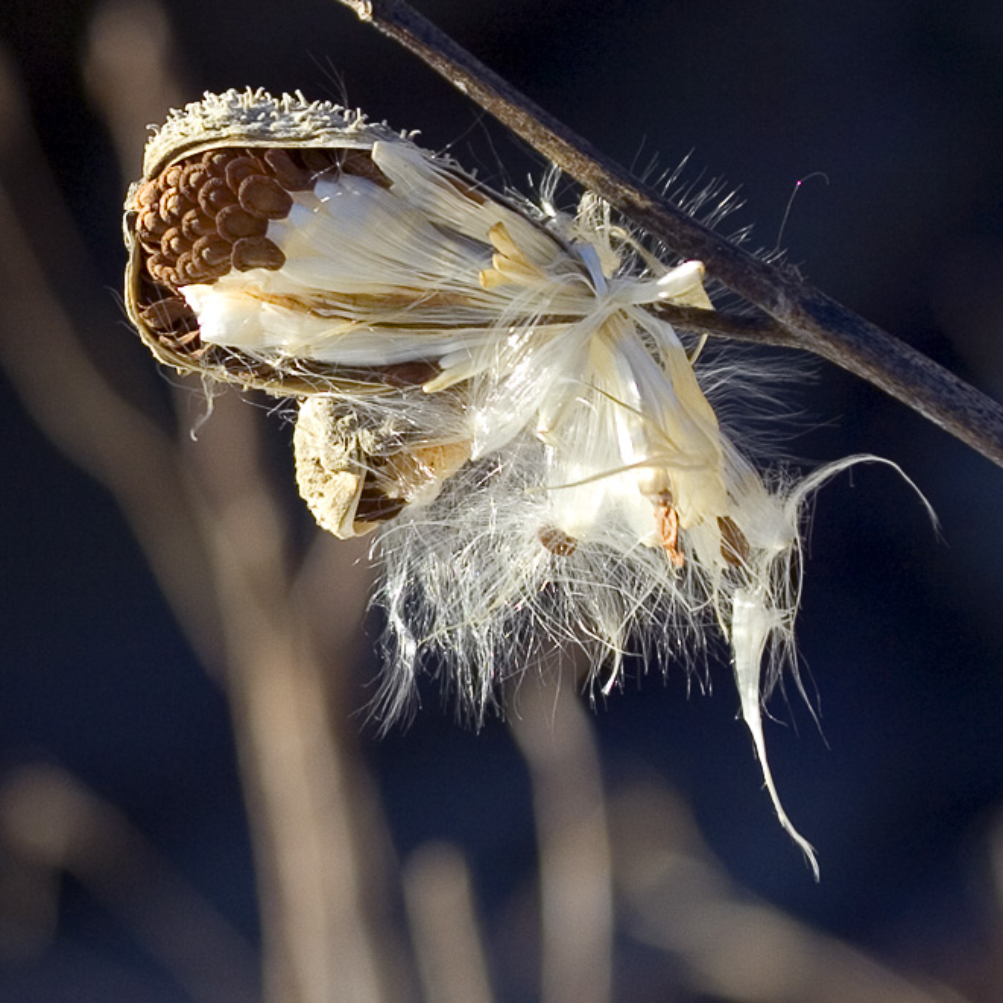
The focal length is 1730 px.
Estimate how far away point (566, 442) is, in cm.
22.7
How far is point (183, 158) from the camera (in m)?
0.206
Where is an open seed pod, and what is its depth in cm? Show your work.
Pixel: (233, 221)
Opposite edges: (227, 382), (251, 90)
Span in the image = √((251 - 227)² + (382 - 90)²) = 293 px
True span ≈ 3.5 cm
Depth = focal length × true span / span in the image = 1730 × 3.5 / 293 = 20.7 cm
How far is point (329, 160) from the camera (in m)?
0.210
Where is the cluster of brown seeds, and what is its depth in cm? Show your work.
Pixel: (221, 221)
Opposite edges: (142, 297), (367, 151)
Span in the image = √((367 - 142)² + (297 - 151)²) = 268 px
True span ≈ 3.2 cm
Depth = focal length × true span / span in the image = 1730 × 3.2 / 268 = 20.7 cm
